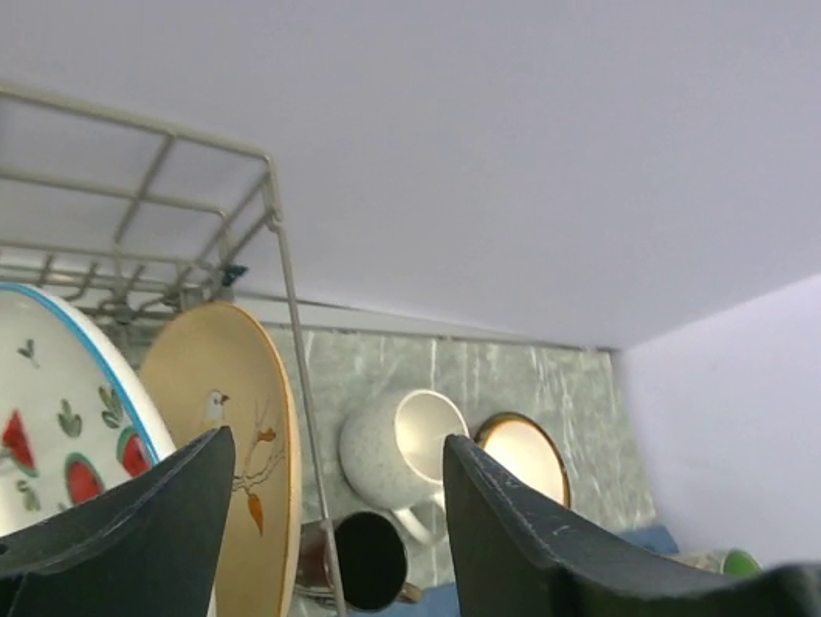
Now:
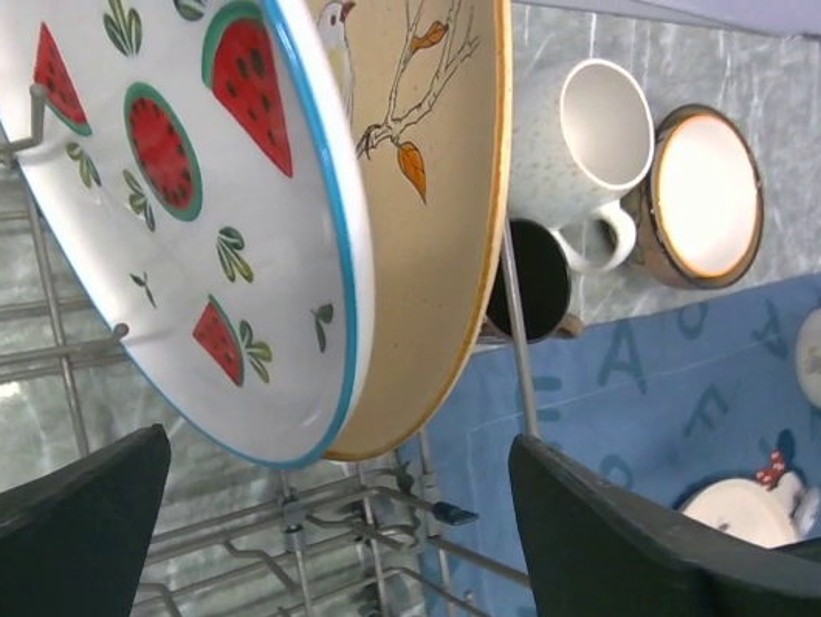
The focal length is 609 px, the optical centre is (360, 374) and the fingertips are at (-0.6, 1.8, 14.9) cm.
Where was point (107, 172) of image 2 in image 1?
[46, 503]
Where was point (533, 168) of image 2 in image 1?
[379, 467]
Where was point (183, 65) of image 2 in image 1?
[105, 449]
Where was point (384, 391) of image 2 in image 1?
out of view
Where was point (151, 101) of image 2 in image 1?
[83, 464]
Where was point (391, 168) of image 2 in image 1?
[243, 507]
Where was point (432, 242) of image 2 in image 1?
[263, 563]
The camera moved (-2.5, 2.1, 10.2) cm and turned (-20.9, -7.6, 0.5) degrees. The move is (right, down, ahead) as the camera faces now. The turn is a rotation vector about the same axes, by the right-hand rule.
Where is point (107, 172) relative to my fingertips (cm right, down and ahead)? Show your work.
In image 1: (46, 503)
Lens distortion: small
Corrected for the turn = (46, 503) rotated by (20.9, 7.6, -0.5) degrees = (145, 279)
Disparity in y = 279 − 172 = 107 px
Pixels from centre = 279 − 374 = -95 px
Depth = (focal length × move down − pixels from centre × move ahead) ÷ disparity = (609 × 2.1 − (-95) × 10.2) ÷ 107 = (1278.9 − (-969)) ÷ 107 = 2247.9 ÷ 107 = 21.0 cm
Right of the camera = (x − centre x) × depth ÷ focal length = (107 − 360) × 21.0 ÷ 609 = -8.7 cm
Down from the camera = (y − centre y) × depth ÷ focal length = (172 − 374) × 21.0 ÷ 609 = -7.0 cm
Offset = (right, down, depth) − fingertips = (-8.7, -7.0, 21.0) − (-0.6, 1.8, 14.9) = (-8.1, -8.8, 6.1) cm
Would the fingertips close on that exact spot? no
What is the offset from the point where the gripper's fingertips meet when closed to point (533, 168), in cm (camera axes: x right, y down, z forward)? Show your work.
In image 1: (379, 467)
Lens distortion: small
Corrected for the turn = (379, 467) rotated by (20.9, 7.6, -0.5) degrees = (462, 241)
Disparity in y = 241 − 168 = 73 px
Pixels from centre = 241 − 374 = -133 px
Depth = (focal length × move down − pixels from centre × move ahead) ÷ disparity = (609 × 2.1 − (-133) × 10.2) ÷ 73 = (1278.9 − (-1356.6)) ÷ 73 = 2635.5 ÷ 73 = 36.1 cm
Right of the camera ≈ 10.4 cm
Down from the camera ≈ -12.4 cm
Offset = (right, down, depth) − fingertips = (10.4, -12.4, 36.1) − (-0.6, 1.8, 14.9) = (11.0, -14.2, 21.2) cm
Would the fingertips close on that exact spot? no
